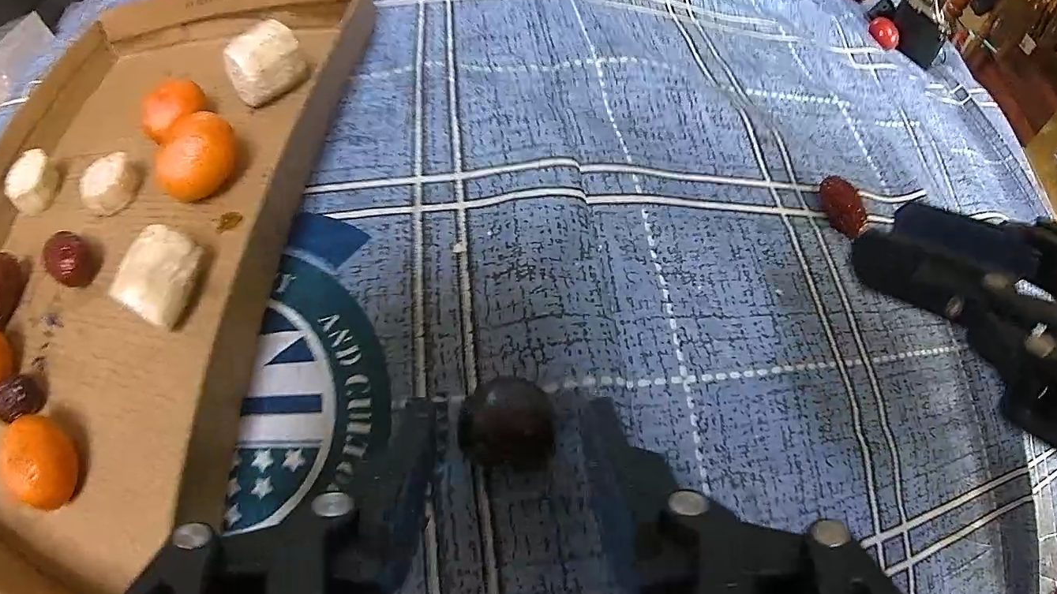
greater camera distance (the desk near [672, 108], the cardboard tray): The desk
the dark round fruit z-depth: 12.2 cm
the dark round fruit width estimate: 2.5 cm
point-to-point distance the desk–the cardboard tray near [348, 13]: 15.5 cm
